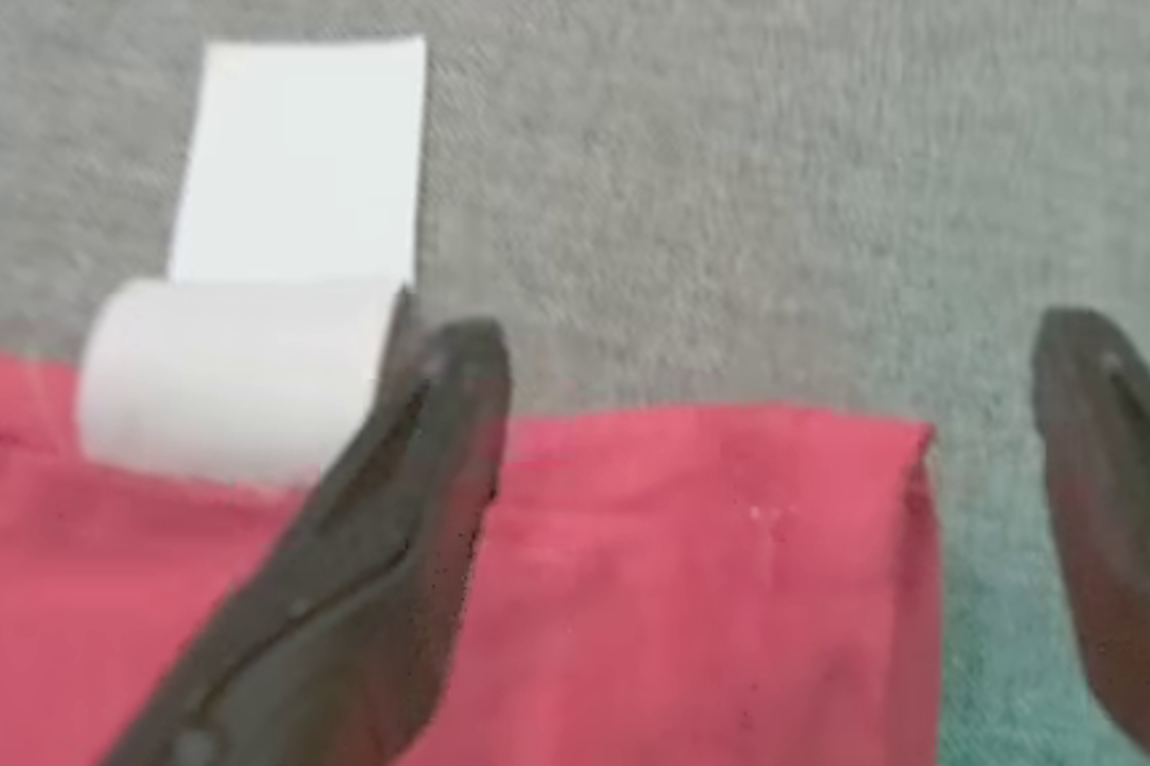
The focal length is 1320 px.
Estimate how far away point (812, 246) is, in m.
0.143
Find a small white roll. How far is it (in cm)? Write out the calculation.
Location: (230, 366)
Opposite edges: (240, 284), (240, 481)
Apparent size = 481 - 284 = 197 px
Actual size ≈ 1.9 cm
Depth = focal length × actual size / apparent size = 1320 × 1.9 / 197 = 12.7 cm
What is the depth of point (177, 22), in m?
0.154
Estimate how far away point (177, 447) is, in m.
0.120
